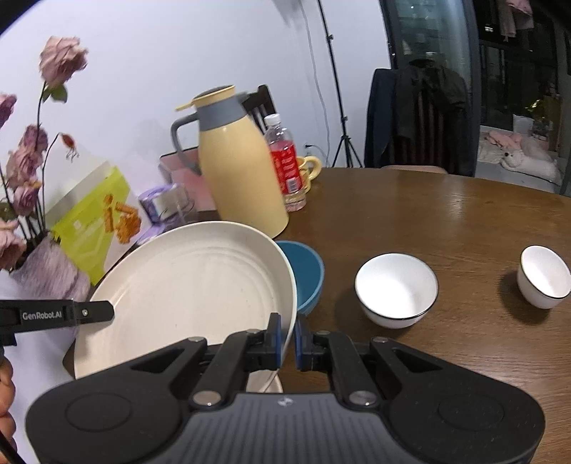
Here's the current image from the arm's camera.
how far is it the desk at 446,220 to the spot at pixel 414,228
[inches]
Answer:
3.3 inches.
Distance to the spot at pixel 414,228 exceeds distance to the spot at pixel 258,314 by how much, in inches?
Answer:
12.3 inches.
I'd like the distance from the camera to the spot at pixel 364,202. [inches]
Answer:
22.8 inches.
